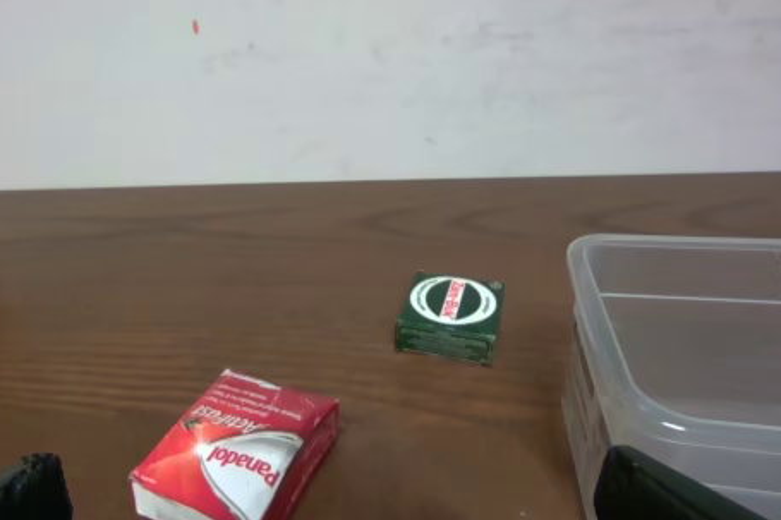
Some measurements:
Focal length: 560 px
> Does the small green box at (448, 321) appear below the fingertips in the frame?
no
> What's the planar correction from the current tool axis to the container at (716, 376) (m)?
right by 0.232 meters / down by 0.119 meters
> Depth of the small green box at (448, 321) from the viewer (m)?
approx. 0.351 meters
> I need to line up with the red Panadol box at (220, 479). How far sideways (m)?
left by 0.044 meters
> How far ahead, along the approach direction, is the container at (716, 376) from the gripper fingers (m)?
approx. 0.194 meters
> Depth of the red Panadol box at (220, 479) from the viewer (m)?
approx. 0.252 meters
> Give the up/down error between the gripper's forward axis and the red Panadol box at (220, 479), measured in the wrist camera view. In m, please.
down by 0.120 meters
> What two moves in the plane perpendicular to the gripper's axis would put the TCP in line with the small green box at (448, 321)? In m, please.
right by 0.082 meters / down by 0.105 meters
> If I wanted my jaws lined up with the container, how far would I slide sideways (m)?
right by 0.232 meters
